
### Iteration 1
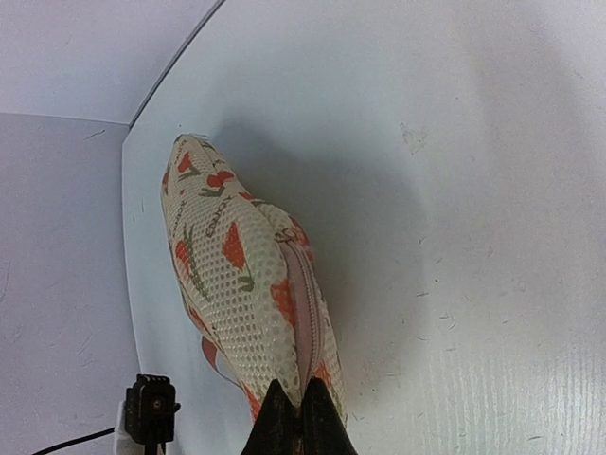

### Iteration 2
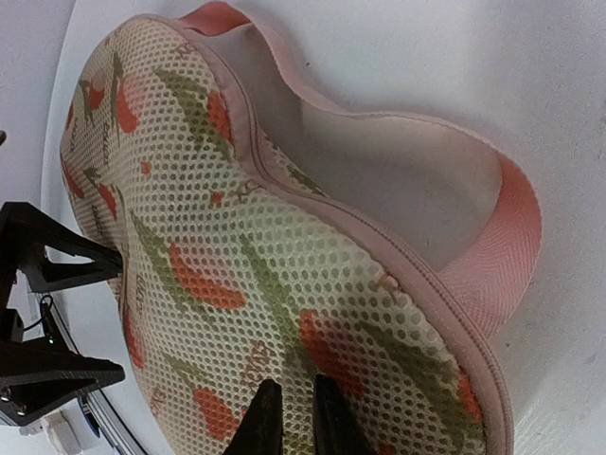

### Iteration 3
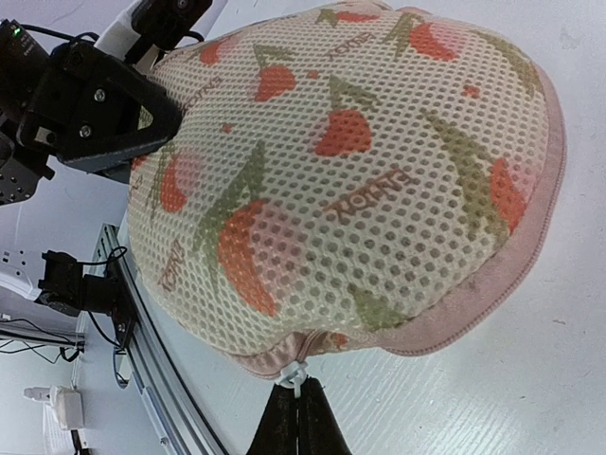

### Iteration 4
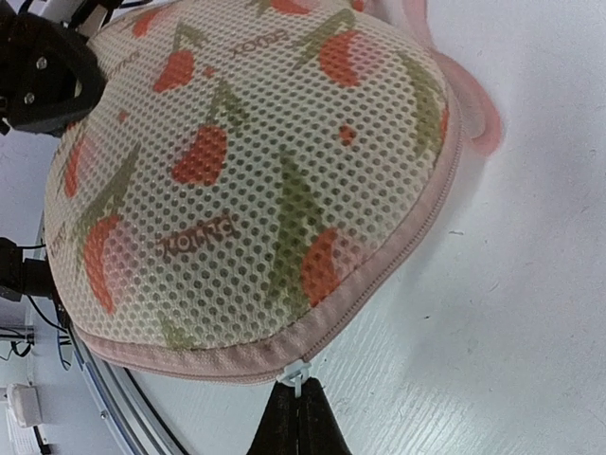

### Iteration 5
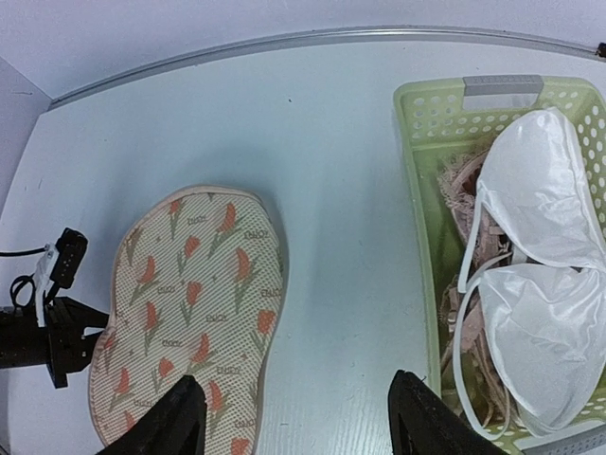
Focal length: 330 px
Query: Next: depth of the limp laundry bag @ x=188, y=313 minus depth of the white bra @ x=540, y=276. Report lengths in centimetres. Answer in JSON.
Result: {"answer_cm": 9.7}
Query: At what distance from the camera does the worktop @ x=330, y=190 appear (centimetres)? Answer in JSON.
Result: {"answer_cm": 31.6}
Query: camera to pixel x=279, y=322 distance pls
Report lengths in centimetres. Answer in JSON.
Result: {"answer_cm": 28.9}
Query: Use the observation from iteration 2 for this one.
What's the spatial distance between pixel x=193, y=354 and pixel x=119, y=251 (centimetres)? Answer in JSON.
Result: {"answer_cm": 10.1}
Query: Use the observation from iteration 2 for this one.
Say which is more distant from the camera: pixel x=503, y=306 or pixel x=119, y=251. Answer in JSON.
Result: {"answer": "pixel x=119, y=251"}
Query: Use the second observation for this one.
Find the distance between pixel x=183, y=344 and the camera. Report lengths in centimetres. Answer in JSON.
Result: {"answer_cm": 11.5}
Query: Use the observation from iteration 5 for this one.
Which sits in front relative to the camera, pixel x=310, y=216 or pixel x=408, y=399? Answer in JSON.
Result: {"answer": "pixel x=408, y=399"}
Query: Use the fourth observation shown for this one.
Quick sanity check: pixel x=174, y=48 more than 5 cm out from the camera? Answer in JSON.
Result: {"answer": true}
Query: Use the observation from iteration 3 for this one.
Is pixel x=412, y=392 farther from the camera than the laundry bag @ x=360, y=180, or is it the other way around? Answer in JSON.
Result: {"answer": "pixel x=412, y=392"}
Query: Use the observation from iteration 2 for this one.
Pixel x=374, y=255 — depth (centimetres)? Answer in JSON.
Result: {"answer_cm": 7.4}
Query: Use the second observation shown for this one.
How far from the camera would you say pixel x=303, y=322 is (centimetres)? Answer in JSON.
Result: {"answer_cm": 8.6}
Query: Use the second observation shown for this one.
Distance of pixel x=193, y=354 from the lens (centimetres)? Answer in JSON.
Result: {"answer_cm": 11.3}
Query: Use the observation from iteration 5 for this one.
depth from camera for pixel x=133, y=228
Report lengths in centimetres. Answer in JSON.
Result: {"answer_cm": 31.0}
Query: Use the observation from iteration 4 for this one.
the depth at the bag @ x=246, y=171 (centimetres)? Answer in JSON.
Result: {"answer_cm": 9.8}
